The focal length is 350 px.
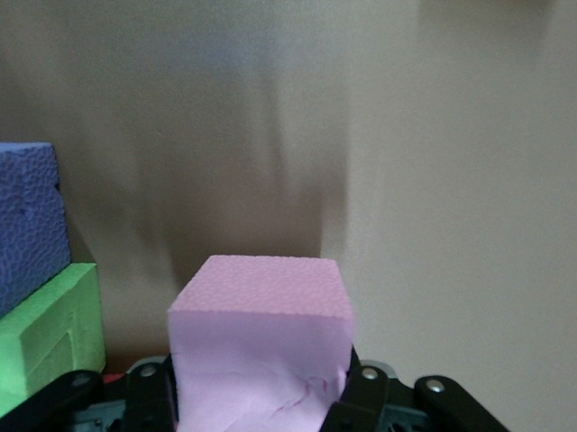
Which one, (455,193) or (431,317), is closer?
(455,193)

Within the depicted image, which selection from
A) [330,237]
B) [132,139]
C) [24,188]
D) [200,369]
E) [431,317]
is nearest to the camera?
[200,369]

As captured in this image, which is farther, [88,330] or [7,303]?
[88,330]

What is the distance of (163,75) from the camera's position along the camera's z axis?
0.494 ft

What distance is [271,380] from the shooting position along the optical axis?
0.373 feet

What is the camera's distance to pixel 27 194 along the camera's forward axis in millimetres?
137

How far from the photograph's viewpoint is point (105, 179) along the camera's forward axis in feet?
0.527

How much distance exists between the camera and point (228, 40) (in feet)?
0.491

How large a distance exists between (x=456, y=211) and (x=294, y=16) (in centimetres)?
12.5

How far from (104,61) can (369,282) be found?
0.164m

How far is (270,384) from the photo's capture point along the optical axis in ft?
0.375

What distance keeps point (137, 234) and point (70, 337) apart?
5.3 centimetres

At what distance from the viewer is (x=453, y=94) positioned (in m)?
0.167

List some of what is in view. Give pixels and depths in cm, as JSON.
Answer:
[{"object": "green block", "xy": [50, 334], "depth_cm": 13.6}, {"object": "purple block", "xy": [28, 226], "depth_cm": 13.8}, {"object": "pink block", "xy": [261, 343], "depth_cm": 11.1}]

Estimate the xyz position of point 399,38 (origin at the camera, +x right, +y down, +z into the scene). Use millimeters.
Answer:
(49, -82, 157)

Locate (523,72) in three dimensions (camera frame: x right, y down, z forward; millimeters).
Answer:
(112, -72, 168)

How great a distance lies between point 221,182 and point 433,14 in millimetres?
123

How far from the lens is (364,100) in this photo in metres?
0.163
